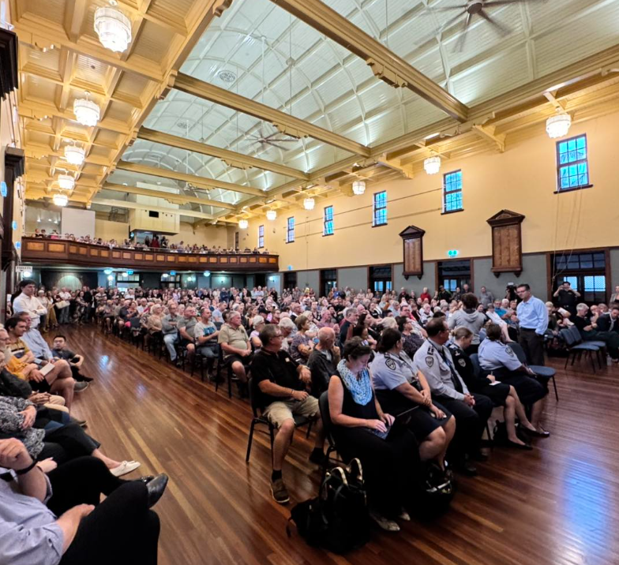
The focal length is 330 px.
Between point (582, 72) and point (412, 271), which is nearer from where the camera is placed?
point (582, 72)

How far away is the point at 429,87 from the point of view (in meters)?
7.83

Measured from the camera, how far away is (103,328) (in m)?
11.1

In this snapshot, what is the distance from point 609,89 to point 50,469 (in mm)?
12117

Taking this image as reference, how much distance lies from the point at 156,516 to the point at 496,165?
12058 millimetres

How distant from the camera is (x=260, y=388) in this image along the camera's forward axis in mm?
2572

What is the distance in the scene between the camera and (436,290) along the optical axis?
38.4ft

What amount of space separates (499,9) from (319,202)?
33.0 ft

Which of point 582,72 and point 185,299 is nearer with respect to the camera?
point 582,72

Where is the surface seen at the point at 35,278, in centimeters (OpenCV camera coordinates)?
(-1413, -22, 1678)

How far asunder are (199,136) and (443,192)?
11374 millimetres

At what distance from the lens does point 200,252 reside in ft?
62.0

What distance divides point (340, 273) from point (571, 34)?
1046 cm

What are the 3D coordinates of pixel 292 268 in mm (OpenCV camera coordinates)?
(-943, -767, 18094)

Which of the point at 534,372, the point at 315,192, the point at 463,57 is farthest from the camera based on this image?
the point at 315,192

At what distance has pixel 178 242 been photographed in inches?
925

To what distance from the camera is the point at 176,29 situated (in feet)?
19.6

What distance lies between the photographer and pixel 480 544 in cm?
181

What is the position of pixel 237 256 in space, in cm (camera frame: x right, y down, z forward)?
(-423, -150, 1908)

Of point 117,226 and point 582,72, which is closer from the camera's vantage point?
point 582,72

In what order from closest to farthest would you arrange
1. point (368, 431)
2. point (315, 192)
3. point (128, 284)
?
point (368, 431), point (315, 192), point (128, 284)

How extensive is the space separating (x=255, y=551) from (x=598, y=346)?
20.5 feet

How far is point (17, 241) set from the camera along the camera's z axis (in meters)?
9.01
